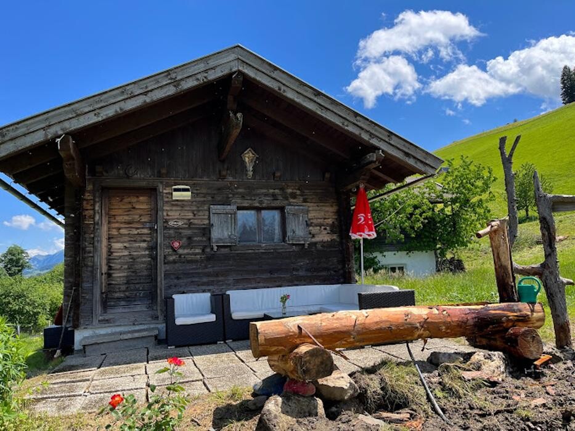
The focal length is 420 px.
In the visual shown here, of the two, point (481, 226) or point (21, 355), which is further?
point (481, 226)

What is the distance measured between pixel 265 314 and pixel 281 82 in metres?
3.44

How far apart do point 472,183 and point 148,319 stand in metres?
14.9

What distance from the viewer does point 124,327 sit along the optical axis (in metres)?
6.50

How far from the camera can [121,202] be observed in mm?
6973

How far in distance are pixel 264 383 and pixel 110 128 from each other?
4.61m

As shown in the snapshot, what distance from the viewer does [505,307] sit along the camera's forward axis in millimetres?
4266

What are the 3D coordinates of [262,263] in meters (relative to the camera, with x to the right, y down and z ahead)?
(-0.45, 0.85, 7.44)

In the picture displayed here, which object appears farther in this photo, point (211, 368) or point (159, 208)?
point (159, 208)

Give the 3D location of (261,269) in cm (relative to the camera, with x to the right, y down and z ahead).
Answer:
(-46, 95, 742)

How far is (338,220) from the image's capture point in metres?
8.02

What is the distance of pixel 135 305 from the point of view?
6914mm

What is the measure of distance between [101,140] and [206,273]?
2663 millimetres

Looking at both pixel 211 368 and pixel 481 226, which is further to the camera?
pixel 481 226

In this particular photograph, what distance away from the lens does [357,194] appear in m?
7.68

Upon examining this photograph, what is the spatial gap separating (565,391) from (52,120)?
6006 millimetres

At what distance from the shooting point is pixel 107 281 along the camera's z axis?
22.2 ft

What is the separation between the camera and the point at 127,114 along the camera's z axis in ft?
20.5

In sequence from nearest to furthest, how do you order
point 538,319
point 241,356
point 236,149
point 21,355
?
point 21,355 < point 538,319 < point 241,356 < point 236,149

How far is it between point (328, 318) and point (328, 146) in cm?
447

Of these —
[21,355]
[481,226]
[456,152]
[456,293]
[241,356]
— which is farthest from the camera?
[456,152]

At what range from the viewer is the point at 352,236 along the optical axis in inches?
295

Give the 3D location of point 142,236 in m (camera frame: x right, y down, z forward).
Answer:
(-2.41, 0.34, 6.99)
